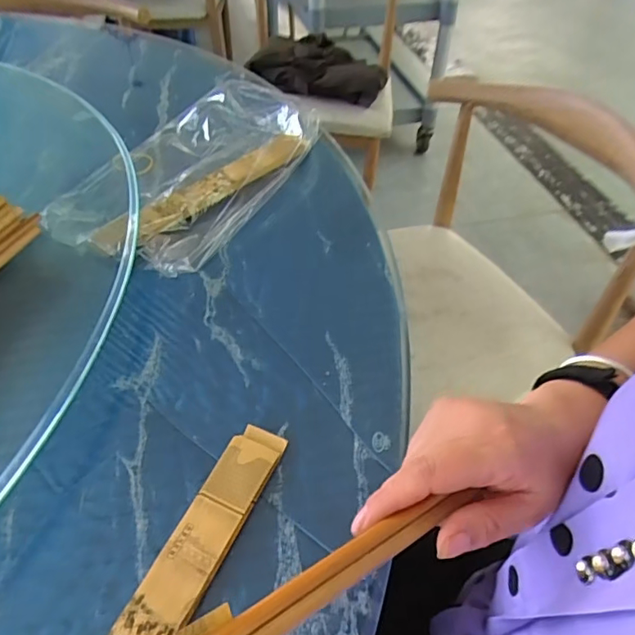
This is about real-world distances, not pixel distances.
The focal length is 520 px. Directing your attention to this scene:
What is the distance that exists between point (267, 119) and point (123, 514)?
450 mm

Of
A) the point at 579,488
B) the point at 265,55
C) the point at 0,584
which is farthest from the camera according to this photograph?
the point at 265,55

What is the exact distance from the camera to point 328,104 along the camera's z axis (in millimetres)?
1393

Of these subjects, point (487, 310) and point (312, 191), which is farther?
point (487, 310)

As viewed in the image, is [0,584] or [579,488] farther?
[0,584]

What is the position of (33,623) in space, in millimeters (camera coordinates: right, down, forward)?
(-152, 163, 277)

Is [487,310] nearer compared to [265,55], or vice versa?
[487,310]

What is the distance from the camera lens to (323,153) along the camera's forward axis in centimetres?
62.1

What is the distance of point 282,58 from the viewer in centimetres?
137.5

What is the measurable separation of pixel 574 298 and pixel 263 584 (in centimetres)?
142.3

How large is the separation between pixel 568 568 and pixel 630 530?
1.80 inches

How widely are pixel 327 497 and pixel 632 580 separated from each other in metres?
0.168

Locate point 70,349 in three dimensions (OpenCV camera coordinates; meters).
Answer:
(-0.191, 0.025, 0.401)

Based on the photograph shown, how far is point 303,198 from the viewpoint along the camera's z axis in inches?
22.60

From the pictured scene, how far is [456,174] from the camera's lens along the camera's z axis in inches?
36.22

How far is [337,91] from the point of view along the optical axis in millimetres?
1393

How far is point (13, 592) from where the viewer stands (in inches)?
11.32

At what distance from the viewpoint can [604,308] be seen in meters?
0.733

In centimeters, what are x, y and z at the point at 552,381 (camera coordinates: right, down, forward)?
(15.4, 4.2, 34.0)

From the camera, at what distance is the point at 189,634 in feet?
0.609

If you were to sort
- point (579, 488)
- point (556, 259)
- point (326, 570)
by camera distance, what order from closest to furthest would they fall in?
point (326, 570)
point (579, 488)
point (556, 259)

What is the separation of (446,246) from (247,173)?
54.6 cm

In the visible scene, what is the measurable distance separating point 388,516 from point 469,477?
0.137 ft
